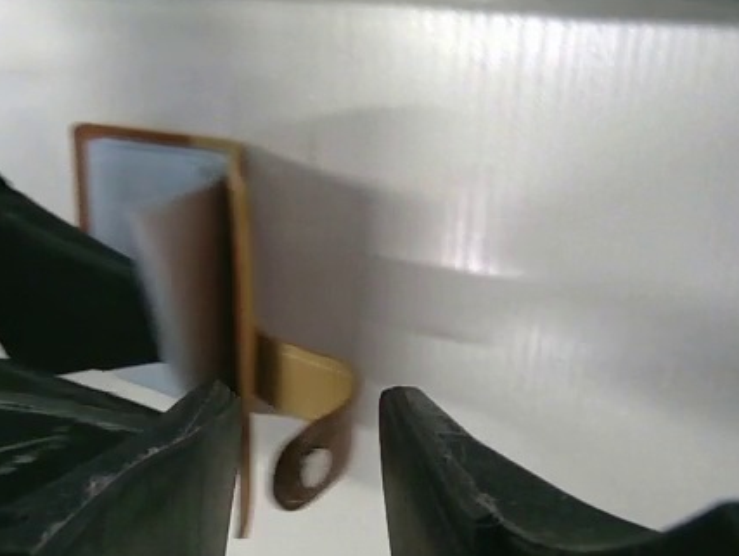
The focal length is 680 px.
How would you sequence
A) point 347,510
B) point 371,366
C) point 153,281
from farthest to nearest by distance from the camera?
point 347,510
point 371,366
point 153,281

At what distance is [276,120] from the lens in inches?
8.69

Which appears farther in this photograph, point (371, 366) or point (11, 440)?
point (371, 366)

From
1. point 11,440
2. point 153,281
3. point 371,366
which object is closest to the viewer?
point 11,440

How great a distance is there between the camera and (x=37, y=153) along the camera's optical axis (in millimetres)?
276

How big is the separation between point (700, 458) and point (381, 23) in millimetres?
150

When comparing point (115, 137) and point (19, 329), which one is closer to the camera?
point (19, 329)

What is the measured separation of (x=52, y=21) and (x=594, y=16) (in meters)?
0.199

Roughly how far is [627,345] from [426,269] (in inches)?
2.39

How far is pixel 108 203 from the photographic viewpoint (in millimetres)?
262

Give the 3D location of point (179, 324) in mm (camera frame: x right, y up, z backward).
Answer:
(-56, -14, -194)

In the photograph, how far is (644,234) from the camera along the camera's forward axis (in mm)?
180

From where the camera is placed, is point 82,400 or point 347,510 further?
point 347,510

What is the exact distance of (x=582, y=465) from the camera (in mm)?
201

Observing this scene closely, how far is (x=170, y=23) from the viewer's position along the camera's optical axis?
23.1 cm

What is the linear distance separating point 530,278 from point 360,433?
8.3cm

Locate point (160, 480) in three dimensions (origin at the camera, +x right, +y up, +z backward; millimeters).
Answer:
(-26, -26, -82)

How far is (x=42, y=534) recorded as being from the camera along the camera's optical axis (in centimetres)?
5.9

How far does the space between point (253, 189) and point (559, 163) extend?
0.333 feet

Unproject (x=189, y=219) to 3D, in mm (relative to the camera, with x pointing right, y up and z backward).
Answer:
(-52, 17, -194)

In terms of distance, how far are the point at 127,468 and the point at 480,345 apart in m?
0.138

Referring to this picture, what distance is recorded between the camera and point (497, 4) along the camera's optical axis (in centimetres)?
18.3

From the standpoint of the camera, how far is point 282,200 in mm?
227
